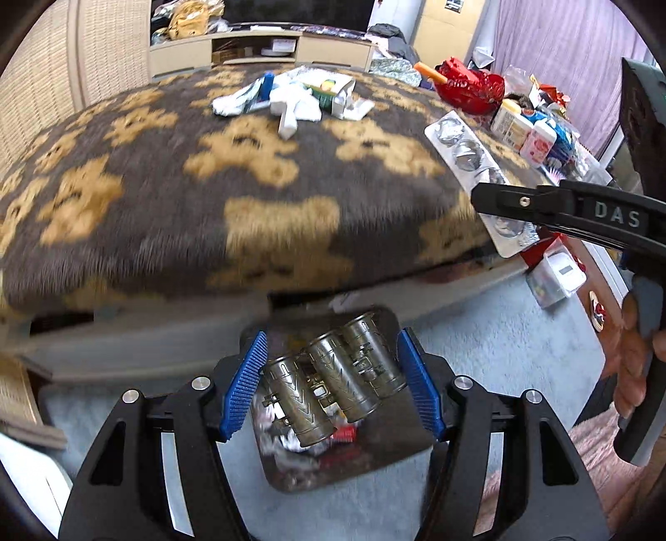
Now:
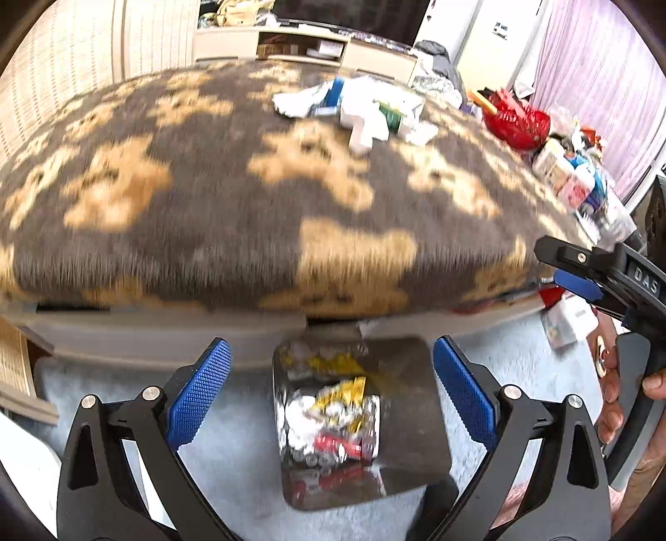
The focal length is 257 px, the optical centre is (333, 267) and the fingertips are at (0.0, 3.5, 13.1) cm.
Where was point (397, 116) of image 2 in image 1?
[329, 97]
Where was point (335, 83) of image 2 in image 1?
[266, 77]
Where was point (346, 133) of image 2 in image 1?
[277, 121]
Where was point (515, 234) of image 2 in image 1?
[458, 187]
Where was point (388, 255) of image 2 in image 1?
[310, 220]
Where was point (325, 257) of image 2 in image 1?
[248, 230]
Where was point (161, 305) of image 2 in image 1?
[125, 298]
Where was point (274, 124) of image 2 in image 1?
[212, 125]
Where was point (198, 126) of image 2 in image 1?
[146, 140]
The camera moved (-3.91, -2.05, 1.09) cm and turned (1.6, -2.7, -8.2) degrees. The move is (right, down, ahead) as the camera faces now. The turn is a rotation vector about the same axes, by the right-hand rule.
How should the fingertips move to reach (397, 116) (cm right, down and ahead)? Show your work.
In image 1: (329, 97)
Lens distortion: too large to triangulate
Estimated depth ≈ 26.1 cm
Right of the camera ≈ 7.6 cm
Down from the camera ≈ -18.0 cm
From the fingertips = (right, down, depth) − fingertips = (7.6, -18.0, 26.1) − (0.0, 3.5, 13.1) = (7.6, -21.5, 13.0) cm
Between the fingers? no
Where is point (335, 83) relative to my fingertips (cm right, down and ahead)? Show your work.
In image 1: (266, 77)
Lens distortion: too large to triangulate
Estimated depth ≈ 23.3 cm
Right of the camera ≈ 0.2 cm
Down from the camera ≈ -20.7 cm
From the fingertips = (right, down, depth) − fingertips = (0.2, -20.7, 23.3) − (0.0, 3.5, 13.1) = (0.2, -24.2, 10.2) cm
Between the fingers? no
